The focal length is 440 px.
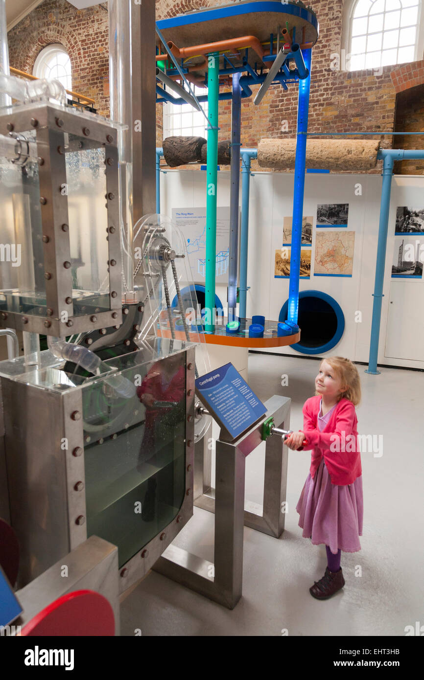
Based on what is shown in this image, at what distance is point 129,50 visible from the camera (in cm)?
158

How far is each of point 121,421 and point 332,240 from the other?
484cm

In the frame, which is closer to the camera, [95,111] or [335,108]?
[95,111]

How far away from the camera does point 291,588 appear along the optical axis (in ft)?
6.28

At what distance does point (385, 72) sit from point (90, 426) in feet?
21.3

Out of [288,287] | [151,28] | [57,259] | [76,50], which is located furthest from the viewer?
[76,50]

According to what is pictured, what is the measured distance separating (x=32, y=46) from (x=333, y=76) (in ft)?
19.7

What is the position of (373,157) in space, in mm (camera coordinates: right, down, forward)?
(1769, -1999, 4812)

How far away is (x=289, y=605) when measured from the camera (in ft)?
5.97

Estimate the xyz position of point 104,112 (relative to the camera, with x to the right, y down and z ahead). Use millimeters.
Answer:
(-1970, -4168, 8070)

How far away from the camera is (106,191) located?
3.82 ft

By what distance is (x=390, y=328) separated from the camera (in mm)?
5480

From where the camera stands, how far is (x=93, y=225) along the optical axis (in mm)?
1185

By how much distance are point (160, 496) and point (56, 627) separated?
0.82 m

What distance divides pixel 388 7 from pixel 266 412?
6.65 metres

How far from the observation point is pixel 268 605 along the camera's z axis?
71.3 inches

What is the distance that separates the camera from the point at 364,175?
5301 millimetres

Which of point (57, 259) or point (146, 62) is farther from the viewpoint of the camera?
point (146, 62)

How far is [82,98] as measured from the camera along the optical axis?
7.07m

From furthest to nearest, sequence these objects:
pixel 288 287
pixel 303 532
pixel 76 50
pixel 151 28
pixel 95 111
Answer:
pixel 76 50, pixel 288 287, pixel 303 532, pixel 151 28, pixel 95 111

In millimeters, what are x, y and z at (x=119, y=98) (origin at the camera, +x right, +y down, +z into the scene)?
(-342, -898, 1633)

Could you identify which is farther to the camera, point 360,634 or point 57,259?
point 360,634

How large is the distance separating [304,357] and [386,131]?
3.25 metres
